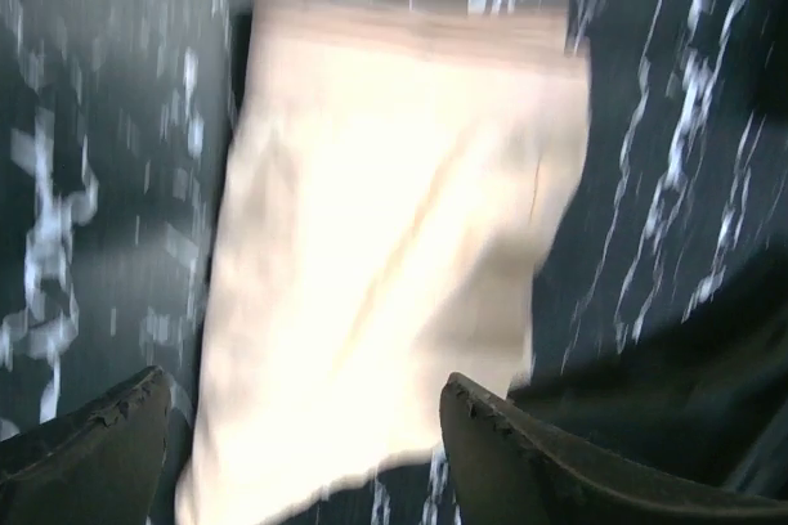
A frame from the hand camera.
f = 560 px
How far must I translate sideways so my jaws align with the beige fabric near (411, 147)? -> right by 4.5 cm
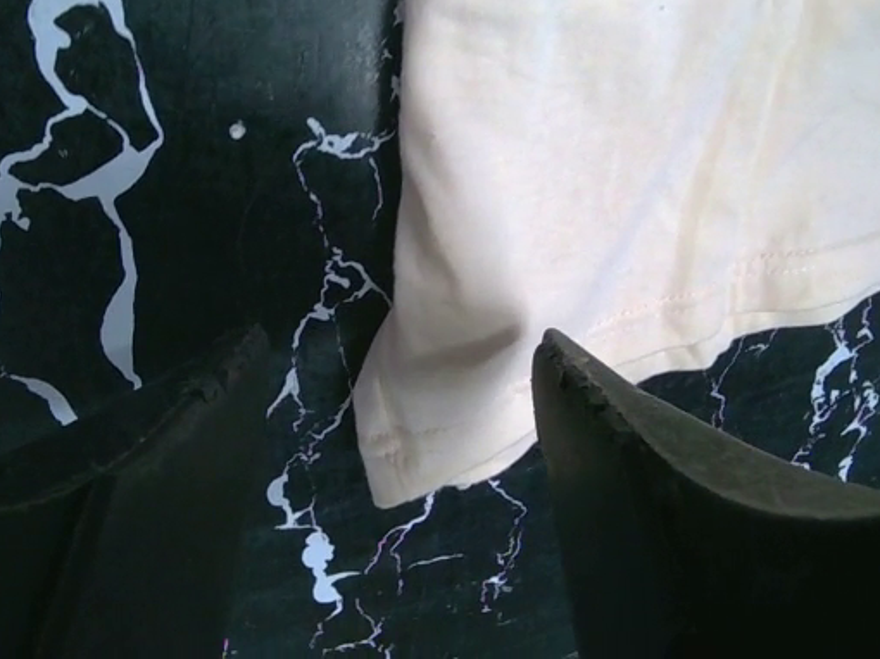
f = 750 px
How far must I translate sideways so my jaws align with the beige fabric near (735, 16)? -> right by 7.2 cm
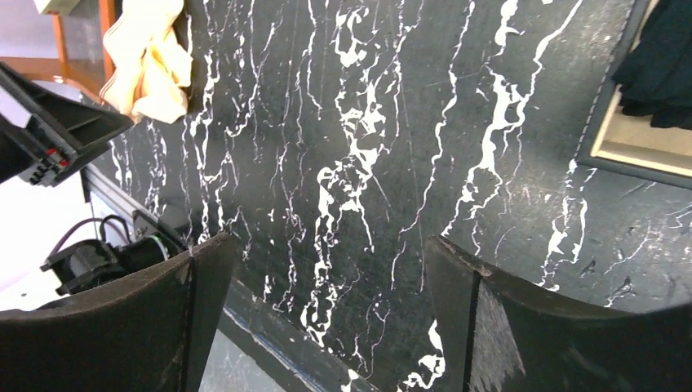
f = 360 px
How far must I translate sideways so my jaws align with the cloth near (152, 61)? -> left by 22.5 cm
